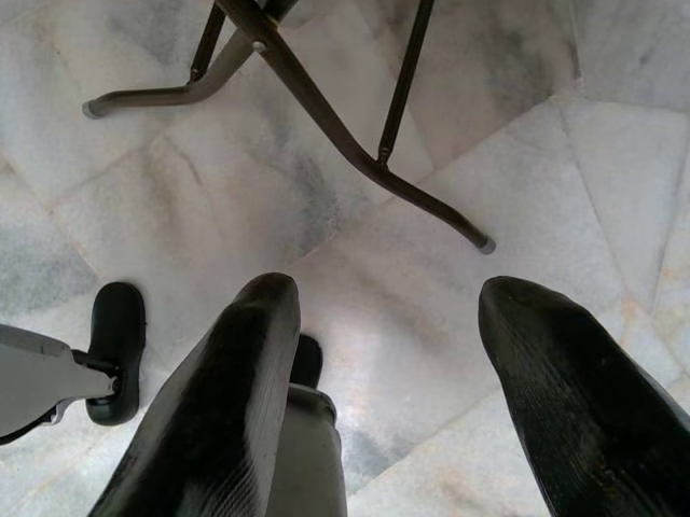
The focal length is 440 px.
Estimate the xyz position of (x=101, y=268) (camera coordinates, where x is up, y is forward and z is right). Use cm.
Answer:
(-2.1, 62.8, -35.3)

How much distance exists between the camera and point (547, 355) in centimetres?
6.9

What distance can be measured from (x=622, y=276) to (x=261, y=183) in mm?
574

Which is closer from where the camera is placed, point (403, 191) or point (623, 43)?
point (403, 191)

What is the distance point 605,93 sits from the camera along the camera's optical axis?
70.0cm

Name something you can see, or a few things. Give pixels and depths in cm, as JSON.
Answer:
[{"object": "pale tiled floor", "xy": [604, 129], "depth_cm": 69.3}, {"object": "black table legs", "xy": [323, 108], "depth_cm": 40.0}]

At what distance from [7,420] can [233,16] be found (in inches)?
14.97

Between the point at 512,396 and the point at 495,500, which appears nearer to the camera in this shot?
the point at 512,396

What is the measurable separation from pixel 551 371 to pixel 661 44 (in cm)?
88.8

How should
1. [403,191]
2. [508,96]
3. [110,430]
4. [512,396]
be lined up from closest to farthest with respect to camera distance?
[512,396], [403,191], [110,430], [508,96]

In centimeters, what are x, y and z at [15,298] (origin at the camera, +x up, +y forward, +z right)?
(-6.4, 61.7, -47.1)

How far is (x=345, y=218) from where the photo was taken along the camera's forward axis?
0.652 m

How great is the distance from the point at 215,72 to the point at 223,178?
10.03 inches

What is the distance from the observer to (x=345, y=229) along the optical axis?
65.0 cm

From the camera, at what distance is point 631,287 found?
0.673 m

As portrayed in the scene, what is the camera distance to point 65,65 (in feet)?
2.133

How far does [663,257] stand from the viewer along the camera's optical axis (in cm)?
68.0

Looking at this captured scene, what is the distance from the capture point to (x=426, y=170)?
66.5 cm
